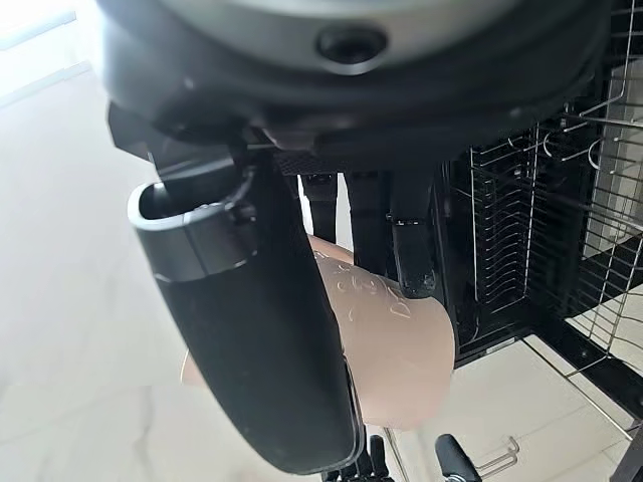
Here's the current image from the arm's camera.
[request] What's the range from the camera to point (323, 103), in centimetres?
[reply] 4.4
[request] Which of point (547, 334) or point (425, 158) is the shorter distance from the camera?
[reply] point (425, 158)
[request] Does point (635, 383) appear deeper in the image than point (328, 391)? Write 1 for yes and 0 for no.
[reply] 1
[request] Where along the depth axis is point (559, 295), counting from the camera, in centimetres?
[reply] 53.5
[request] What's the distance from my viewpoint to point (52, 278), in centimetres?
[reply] 62.7
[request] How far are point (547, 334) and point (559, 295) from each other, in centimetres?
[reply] 8.0
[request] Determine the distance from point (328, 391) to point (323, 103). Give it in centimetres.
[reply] 6.5
